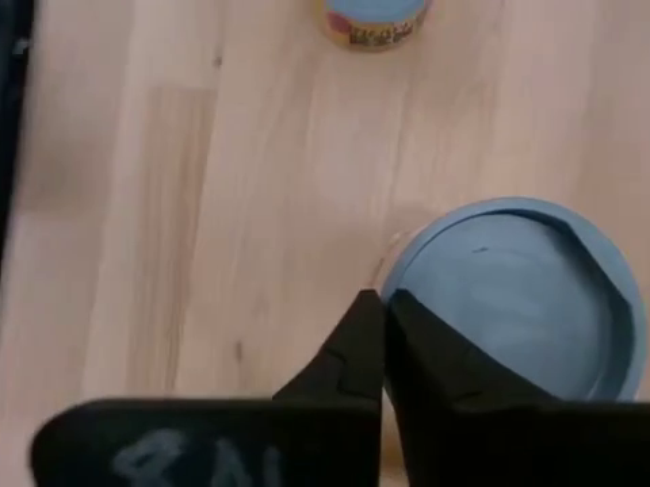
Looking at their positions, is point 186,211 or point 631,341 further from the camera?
point 186,211

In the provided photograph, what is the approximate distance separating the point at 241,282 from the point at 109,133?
100mm

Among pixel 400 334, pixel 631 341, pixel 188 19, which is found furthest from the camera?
pixel 188 19

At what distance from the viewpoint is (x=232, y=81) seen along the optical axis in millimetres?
222

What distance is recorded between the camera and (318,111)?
0.730 ft

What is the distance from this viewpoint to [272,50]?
0.727 feet

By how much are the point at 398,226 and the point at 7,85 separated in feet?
0.682

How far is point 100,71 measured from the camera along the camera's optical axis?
0.222 m

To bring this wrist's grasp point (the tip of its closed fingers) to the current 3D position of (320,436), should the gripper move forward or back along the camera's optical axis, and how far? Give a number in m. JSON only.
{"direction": "back", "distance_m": 0.075}

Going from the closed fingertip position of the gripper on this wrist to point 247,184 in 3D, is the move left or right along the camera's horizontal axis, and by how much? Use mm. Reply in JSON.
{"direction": "left", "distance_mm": 53}

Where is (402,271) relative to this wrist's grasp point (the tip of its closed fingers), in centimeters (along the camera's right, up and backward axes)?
(0.7, 1.1, -0.4)

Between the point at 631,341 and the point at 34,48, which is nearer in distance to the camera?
the point at 631,341

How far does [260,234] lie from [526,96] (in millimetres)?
154

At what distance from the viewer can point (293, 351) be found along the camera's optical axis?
0.741 feet

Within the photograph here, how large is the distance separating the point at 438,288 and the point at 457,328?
0.036 feet

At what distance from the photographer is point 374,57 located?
0.728ft

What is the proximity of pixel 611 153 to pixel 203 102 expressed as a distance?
0.212m

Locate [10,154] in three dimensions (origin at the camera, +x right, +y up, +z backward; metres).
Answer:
(-0.158, 0.044, -0.222)

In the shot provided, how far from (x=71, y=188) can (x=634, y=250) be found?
0.961 ft

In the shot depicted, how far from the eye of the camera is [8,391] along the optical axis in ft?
0.744

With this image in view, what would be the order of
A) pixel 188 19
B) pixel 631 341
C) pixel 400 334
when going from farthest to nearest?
1. pixel 188 19
2. pixel 631 341
3. pixel 400 334

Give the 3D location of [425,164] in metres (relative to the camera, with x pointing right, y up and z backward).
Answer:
(0.052, 0.041, -0.224)

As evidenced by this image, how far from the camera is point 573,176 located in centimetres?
22.4

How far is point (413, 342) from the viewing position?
76 mm

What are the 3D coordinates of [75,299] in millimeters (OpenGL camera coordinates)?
(-127, -29, -225)

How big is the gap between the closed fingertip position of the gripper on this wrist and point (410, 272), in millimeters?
15

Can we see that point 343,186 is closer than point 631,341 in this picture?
No
